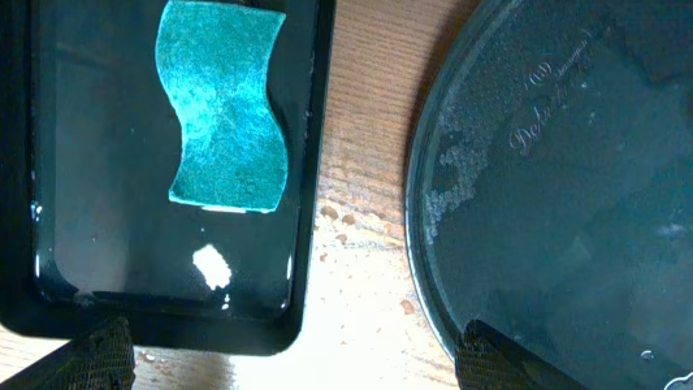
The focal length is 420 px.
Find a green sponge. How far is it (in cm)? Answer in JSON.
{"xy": [216, 38], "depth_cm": 22.9}
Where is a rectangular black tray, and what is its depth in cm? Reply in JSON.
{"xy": [94, 243], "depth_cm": 27.9}
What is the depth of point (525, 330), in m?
0.293
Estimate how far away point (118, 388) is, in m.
0.088
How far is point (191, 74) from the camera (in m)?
0.234
